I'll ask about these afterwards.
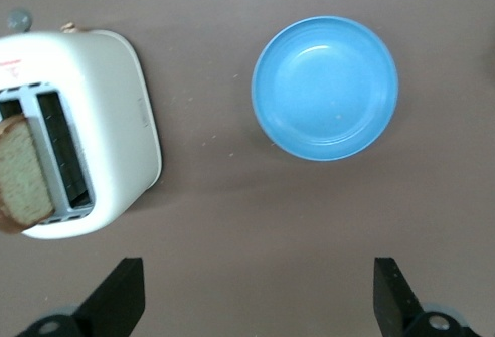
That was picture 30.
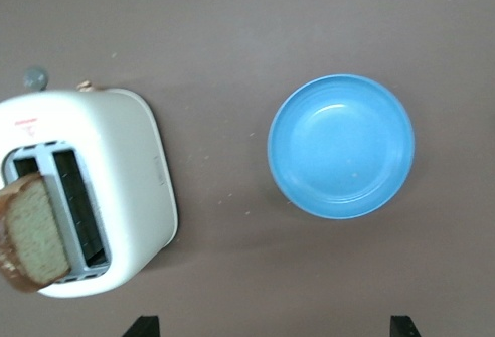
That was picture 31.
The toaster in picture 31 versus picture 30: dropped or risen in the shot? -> dropped
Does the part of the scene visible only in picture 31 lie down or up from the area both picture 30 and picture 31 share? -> up
